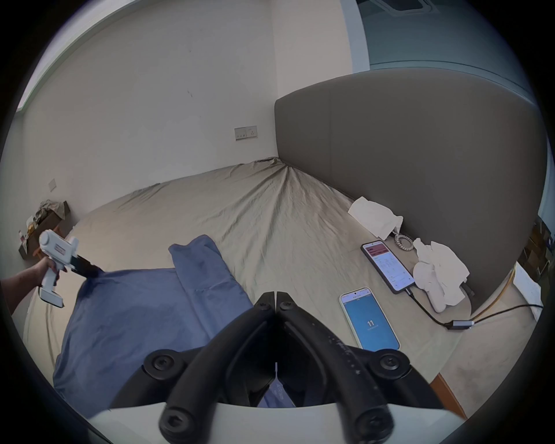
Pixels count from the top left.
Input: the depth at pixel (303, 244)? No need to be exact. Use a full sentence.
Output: From the lens, pixel (303, 244) is about 429 mm away.
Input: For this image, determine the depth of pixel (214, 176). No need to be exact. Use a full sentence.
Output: By my estimate, pixel (214, 176) is 1039 mm from the camera.
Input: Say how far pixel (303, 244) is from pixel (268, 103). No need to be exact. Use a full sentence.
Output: From pixel (303, 244) to pixel (268, 103) it is 1204 mm.
